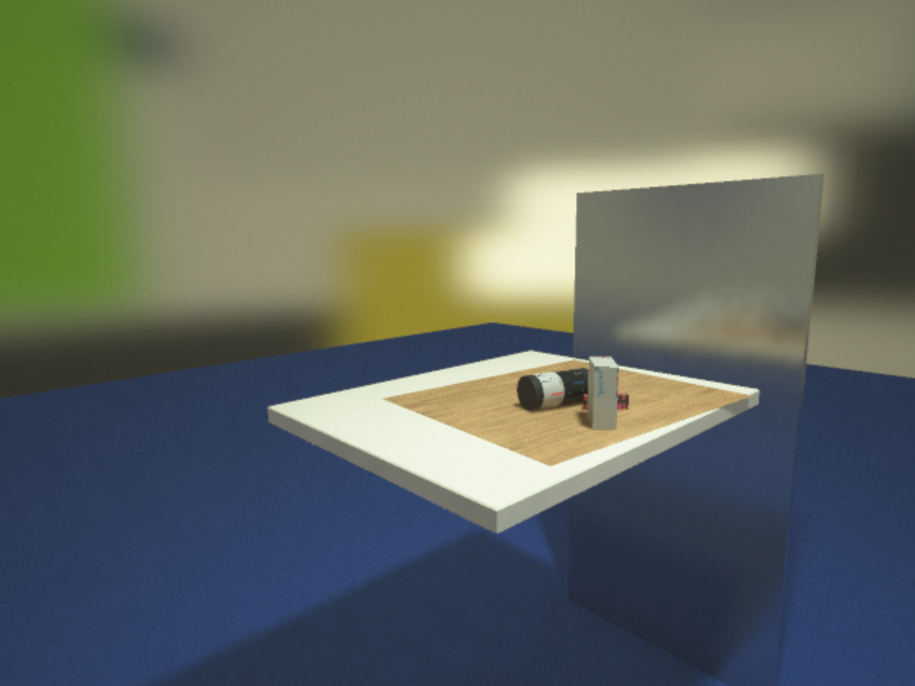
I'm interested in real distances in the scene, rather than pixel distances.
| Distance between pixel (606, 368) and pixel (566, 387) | 127 millimeters |
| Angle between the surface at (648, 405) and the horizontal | 0° |
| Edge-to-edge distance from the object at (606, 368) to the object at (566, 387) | 47 millimeters |
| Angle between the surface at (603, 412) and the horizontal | 90° |
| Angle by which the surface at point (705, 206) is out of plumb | 0° |
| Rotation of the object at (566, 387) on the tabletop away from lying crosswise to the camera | 27° |
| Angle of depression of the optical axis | 10° |
